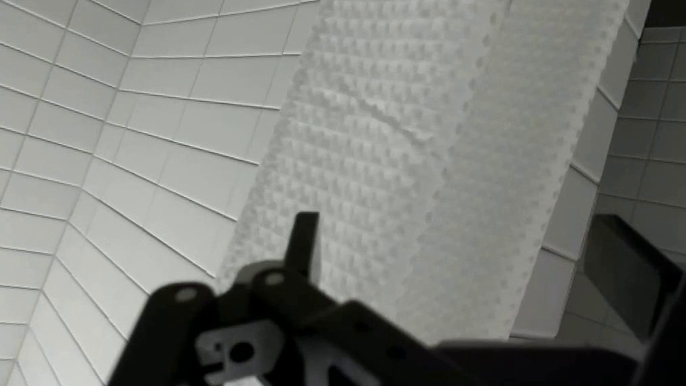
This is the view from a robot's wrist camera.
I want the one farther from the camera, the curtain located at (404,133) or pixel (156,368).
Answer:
The curtain located at (404,133).
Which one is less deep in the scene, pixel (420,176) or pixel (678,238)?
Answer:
Pixel (420,176).
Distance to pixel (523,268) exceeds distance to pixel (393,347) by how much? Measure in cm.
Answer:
Around 17.7 centimetres.
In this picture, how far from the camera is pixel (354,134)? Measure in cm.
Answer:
Around 23.2 centimetres.
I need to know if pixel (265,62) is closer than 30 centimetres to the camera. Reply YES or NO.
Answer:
NO.
